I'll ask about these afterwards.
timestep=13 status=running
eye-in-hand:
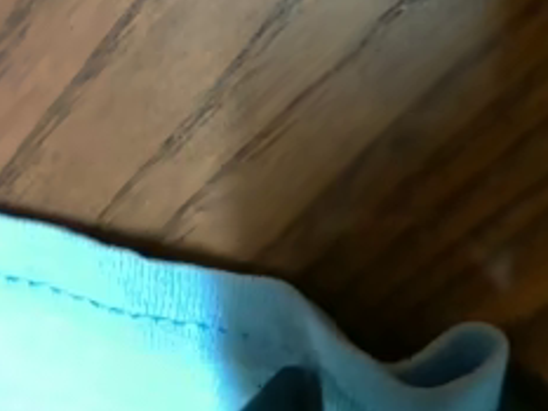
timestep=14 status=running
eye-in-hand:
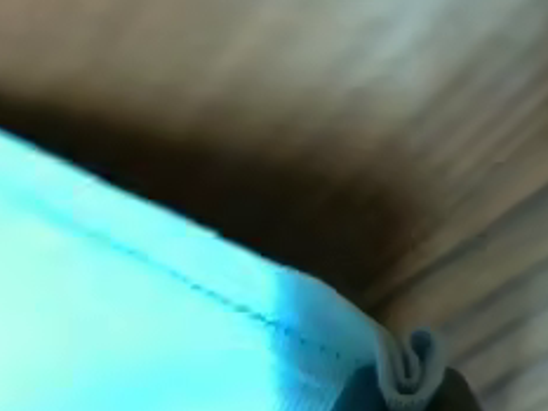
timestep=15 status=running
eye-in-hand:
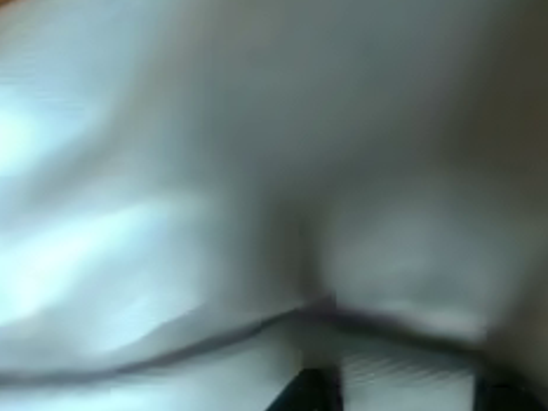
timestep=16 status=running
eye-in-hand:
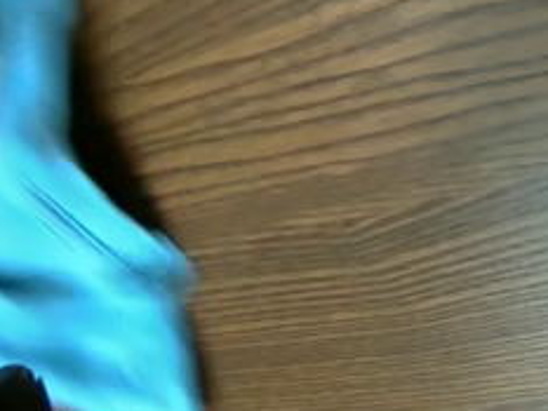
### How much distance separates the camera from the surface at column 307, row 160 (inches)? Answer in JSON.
{"value_in": 10.4}

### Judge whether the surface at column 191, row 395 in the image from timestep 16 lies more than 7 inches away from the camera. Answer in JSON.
{"value": true}

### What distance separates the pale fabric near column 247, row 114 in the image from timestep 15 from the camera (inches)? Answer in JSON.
{"value_in": 3.7}

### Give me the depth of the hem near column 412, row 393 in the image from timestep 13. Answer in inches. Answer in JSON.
{"value_in": 3.7}

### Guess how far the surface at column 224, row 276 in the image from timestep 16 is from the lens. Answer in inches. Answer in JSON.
{"value_in": 12.3}

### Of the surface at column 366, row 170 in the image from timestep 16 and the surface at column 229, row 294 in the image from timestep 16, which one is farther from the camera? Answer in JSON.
{"value": "surface at column 229, row 294 in the image from timestep 16"}

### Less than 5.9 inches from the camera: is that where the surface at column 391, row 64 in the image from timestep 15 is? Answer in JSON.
{"value": true}

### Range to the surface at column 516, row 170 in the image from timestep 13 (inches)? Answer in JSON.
{"value_in": 3.2}

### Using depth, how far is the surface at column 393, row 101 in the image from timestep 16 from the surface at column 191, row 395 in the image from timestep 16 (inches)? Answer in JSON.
{"value_in": 7.2}

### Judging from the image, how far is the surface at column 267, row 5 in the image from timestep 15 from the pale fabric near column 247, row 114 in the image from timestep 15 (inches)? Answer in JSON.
{"value_in": 0.6}

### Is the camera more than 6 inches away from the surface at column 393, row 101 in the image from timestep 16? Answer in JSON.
{"value": true}

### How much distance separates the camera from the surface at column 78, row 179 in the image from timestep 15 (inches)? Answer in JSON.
{"value_in": 4.2}

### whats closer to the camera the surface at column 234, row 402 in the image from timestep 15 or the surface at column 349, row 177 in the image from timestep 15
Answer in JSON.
{"value": "surface at column 349, row 177 in the image from timestep 15"}

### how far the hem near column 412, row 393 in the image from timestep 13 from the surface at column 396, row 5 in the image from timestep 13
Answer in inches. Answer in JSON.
{"value_in": 1.9}

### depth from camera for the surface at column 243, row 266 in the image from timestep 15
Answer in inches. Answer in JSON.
{"value_in": 4.1}

